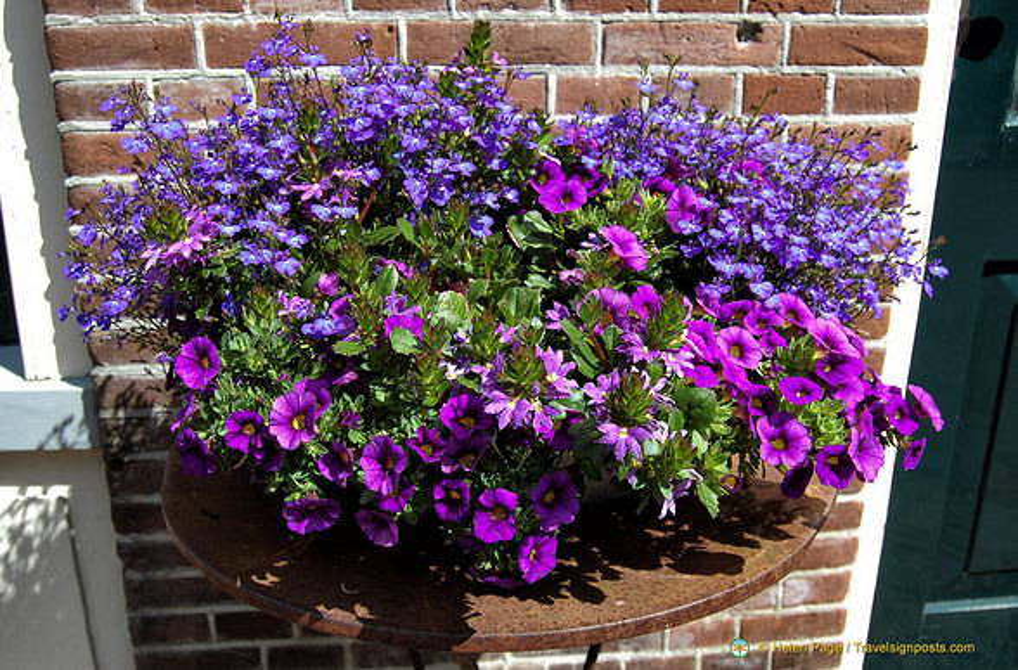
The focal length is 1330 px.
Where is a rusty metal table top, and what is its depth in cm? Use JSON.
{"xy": [475, 612], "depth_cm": 110.5}
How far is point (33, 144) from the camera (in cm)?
150.8
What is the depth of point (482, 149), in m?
1.282
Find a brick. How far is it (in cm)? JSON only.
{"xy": [322, 35], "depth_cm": 147.2}
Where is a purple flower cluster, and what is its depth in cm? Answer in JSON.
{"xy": [496, 298], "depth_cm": 119.2}
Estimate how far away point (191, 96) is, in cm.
147.7
